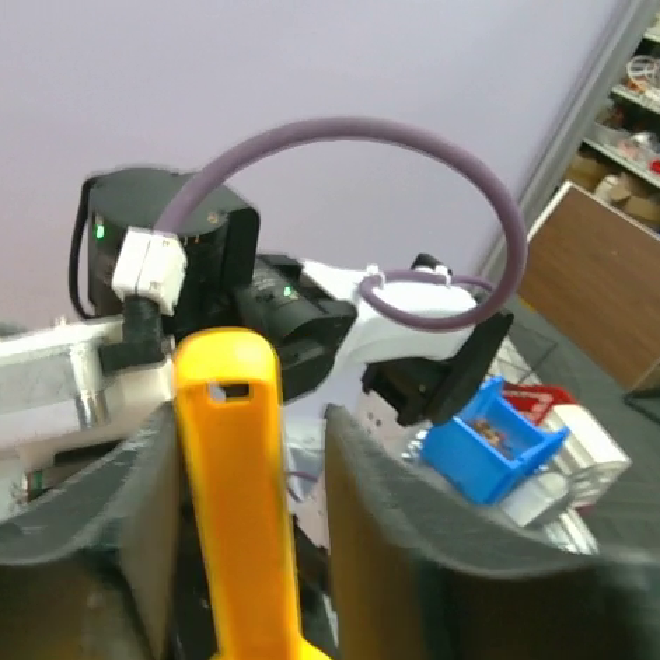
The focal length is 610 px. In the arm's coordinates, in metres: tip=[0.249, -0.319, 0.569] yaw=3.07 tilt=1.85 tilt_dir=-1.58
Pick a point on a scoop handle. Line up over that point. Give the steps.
Scoop handle: at (237, 517)
Spot straight below the gripper: (183, 647)
Offset right in the picture ~ -0.002 m
Offset up in the picture ~ -0.027 m (as if seen from straight overhead; perspective puts the point's pixel above the landing spot)
Picture right, in the arm's axes = (cos(yaw), sin(yaw)) = (cos(3.07), sin(3.07)) = (-0.997, 0.072)
Picture up, in the arm's axes = (-sin(yaw), cos(yaw)) = (-0.072, -0.997)
Move = offset right * picture right + offset up * picture up = -0.002 * (-0.997, 0.072) + (-0.027) * (-0.072, -0.997) = (0.004, 0.027) m
New position = tip + move = (0.249, -0.319) + (0.004, 0.027) = (0.253, -0.292) m
Distance to move = sqrt(0.004**2 + 0.027**2) = 0.027 m
Already lined up (within 0.02 m)? 0.027 >= 0.02, so no
